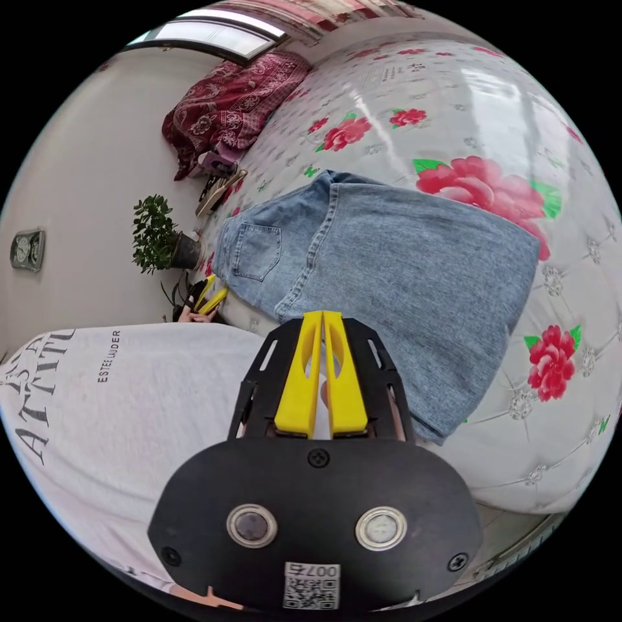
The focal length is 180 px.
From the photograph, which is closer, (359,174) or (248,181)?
(359,174)

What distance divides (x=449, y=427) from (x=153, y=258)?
124.7 centimetres

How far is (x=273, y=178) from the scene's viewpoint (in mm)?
501

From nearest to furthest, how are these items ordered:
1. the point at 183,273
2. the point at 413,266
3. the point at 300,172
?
the point at 413,266 < the point at 300,172 < the point at 183,273

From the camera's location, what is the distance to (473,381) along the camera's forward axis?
0.14 m

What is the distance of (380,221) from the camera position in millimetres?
231

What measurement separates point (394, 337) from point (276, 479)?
0.20 metres

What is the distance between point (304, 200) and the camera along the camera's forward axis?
35.4 centimetres

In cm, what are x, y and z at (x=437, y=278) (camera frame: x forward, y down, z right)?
(17.5, -4.4, 13.9)

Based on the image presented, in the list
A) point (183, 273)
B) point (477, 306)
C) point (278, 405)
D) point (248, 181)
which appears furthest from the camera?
point (183, 273)

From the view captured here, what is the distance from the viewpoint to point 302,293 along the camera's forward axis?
33.2 cm

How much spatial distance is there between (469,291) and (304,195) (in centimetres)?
36.3

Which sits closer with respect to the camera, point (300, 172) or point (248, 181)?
point (300, 172)

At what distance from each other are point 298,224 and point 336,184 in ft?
0.42

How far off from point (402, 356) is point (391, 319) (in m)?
0.04

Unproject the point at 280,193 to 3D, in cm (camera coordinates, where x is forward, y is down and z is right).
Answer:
(45.1, -35.8, -9.3)

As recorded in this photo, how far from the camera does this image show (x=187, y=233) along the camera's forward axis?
1.16m

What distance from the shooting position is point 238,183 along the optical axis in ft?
2.41

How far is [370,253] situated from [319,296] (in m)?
0.11

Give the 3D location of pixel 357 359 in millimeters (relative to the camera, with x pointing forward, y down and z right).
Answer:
(85, 19, 21)

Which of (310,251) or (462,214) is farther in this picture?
(310,251)

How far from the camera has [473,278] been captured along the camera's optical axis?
146 millimetres

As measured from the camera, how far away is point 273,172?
51.4cm
